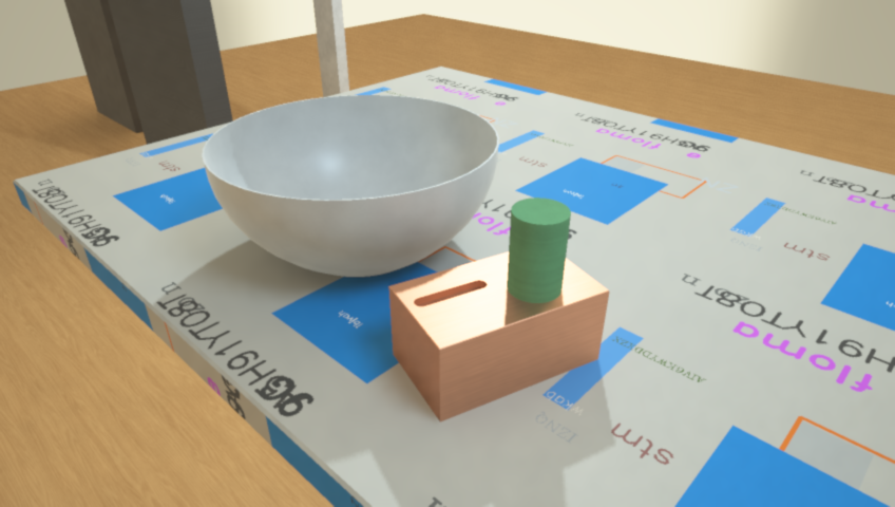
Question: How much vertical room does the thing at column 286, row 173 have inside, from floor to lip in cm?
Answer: 8.8 centimeters.

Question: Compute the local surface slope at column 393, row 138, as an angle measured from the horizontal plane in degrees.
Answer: 67 deg.

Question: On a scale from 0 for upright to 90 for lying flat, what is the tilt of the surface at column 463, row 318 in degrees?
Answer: 90 deg.

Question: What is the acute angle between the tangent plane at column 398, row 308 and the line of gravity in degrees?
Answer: 1 deg.

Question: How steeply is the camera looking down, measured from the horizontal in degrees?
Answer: 31 deg.

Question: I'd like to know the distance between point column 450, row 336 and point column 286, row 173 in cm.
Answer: 29.0 centimeters.

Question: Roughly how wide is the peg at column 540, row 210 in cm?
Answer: 3.3 centimeters.

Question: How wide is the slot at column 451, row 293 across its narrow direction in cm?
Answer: 1.0 centimeters.

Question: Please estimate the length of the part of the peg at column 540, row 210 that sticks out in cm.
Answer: 5.1 centimeters.

